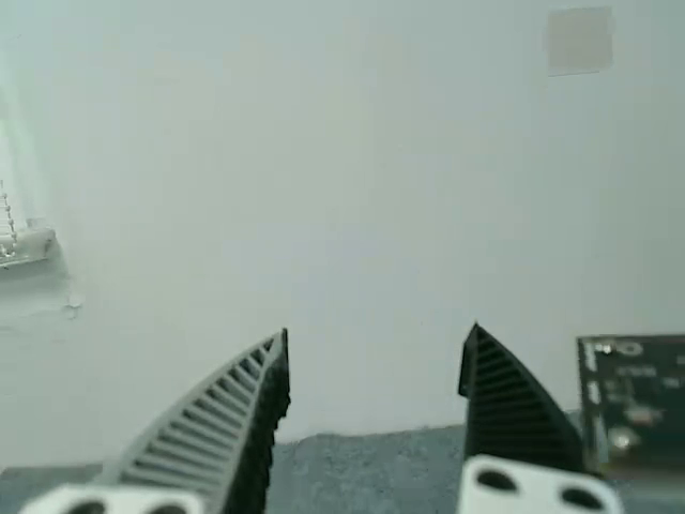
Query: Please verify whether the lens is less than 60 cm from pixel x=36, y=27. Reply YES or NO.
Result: YES
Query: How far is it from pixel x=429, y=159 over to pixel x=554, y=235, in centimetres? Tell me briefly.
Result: Roughly 14.2 cm in a straight line.
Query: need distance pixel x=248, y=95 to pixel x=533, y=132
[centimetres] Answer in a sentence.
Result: That's roughly 27.3 cm.
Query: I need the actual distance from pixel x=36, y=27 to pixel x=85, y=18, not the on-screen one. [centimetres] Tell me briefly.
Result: Just about 5.0 cm.
